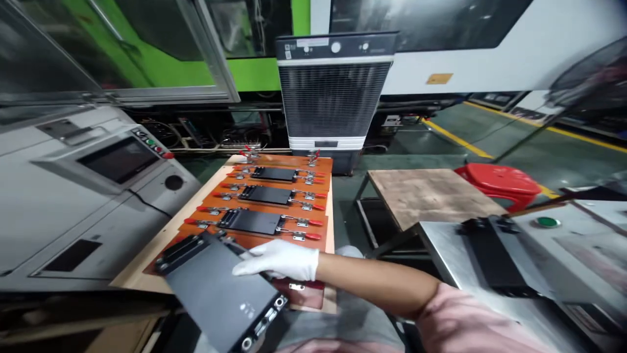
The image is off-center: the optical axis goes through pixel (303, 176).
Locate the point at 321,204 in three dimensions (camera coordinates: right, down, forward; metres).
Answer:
(0.071, 0.143, 0.603)

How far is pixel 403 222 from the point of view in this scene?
2.122 ft

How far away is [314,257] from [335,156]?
112.2 centimetres

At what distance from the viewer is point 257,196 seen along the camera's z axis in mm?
608

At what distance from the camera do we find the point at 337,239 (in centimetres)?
110.4

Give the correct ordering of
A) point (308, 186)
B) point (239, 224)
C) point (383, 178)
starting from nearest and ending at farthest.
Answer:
point (239, 224) → point (308, 186) → point (383, 178)

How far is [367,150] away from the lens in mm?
1837

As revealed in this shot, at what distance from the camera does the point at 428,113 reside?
1436mm

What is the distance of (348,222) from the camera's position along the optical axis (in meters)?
1.183

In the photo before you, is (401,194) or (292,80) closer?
(401,194)

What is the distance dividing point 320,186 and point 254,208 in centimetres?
29.5

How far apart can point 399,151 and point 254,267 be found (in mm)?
2167

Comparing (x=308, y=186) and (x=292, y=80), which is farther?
(x=292, y=80)

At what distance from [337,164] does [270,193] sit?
2.980 feet

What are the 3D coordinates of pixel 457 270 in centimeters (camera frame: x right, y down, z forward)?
(37.6, 30.1, 37.6)

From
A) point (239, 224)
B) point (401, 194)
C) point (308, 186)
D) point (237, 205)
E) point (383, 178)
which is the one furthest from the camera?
point (383, 178)

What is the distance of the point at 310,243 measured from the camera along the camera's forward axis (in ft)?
1.589

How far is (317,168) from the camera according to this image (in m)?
0.795

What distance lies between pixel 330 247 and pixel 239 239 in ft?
0.940

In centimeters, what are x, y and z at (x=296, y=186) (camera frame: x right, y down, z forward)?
(-2.8, 5.3, 68.6)

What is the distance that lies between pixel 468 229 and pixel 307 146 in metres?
1.038

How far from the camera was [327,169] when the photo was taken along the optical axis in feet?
2.584

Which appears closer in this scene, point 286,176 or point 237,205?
point 237,205
